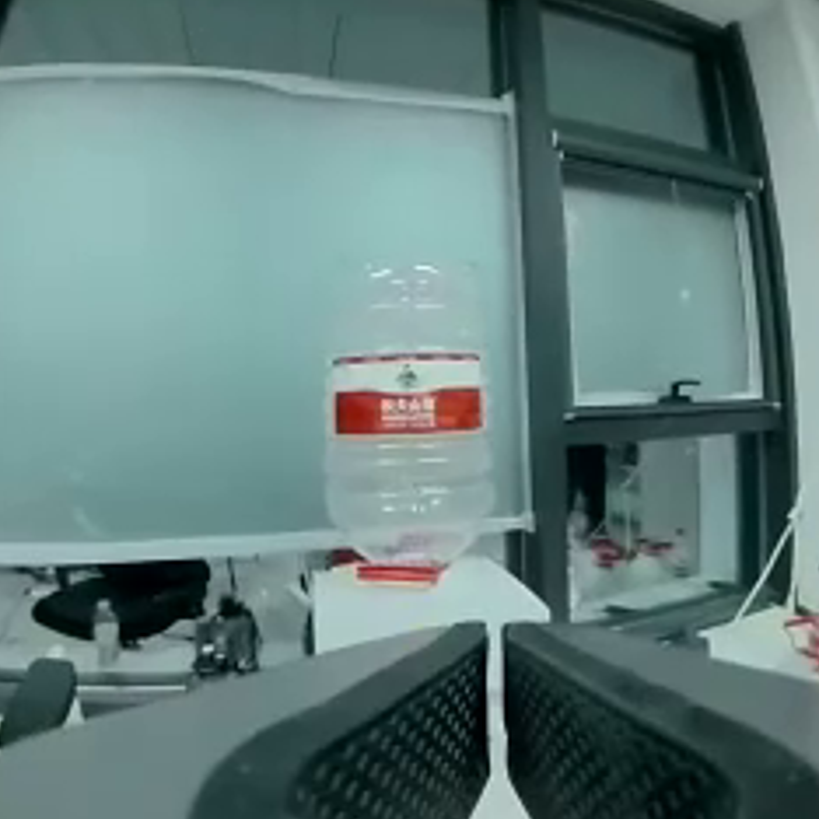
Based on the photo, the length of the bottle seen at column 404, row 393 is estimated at 41.0 centimetres.
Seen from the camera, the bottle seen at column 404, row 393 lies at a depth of 64.4 centimetres.
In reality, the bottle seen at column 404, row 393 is 20.4 centimetres wide.
